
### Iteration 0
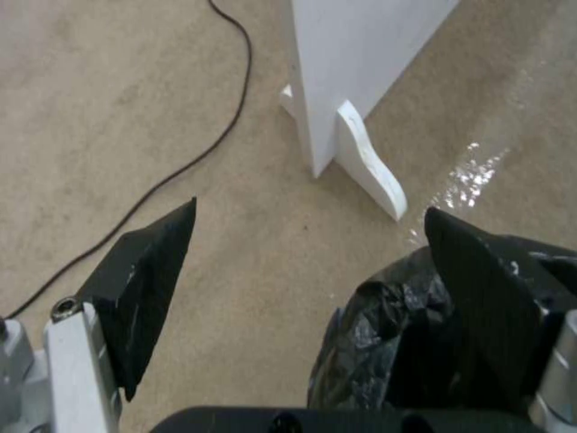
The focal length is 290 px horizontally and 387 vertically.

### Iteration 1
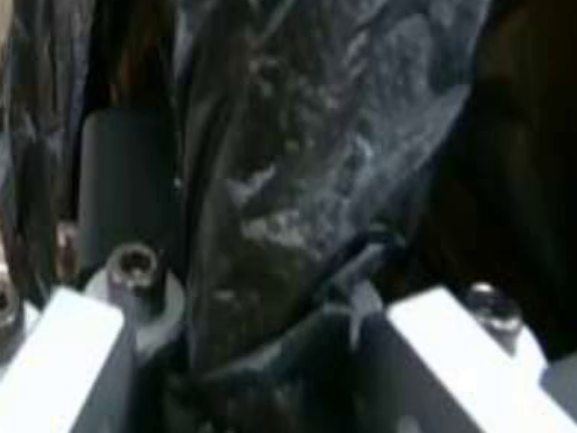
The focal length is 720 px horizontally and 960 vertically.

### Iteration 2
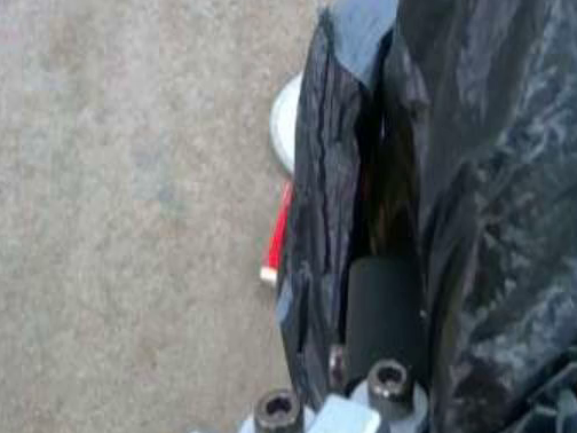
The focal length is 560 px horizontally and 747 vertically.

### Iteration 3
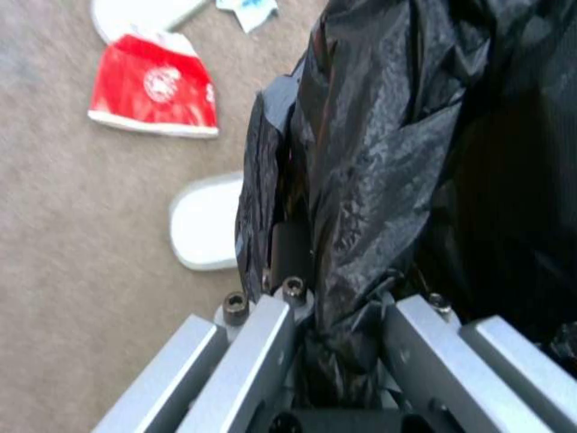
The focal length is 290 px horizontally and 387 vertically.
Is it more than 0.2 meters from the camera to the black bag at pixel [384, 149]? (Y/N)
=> N
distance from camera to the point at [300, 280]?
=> Roughly 0.111 meters
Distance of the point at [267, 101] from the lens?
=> Roughly 0.146 meters
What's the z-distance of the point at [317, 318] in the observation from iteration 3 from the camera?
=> Roughly 0.102 meters
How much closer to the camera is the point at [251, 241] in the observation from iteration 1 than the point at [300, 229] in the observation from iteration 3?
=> 0.038 meters
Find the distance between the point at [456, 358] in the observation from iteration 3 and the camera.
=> Roughly 0.078 meters
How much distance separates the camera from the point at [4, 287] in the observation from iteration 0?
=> Roughly 0.583 meters
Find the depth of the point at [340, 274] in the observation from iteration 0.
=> Roughly 0.471 meters
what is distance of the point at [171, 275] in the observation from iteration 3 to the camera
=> Roughly 0.361 meters
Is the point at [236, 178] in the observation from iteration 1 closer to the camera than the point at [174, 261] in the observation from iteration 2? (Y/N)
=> Y
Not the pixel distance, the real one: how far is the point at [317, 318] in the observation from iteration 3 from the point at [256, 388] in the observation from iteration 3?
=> Roughly 0.032 meters
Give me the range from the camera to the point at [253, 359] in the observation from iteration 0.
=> Roughly 0.453 meters
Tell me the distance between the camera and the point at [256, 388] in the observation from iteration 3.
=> Roughly 0.078 meters
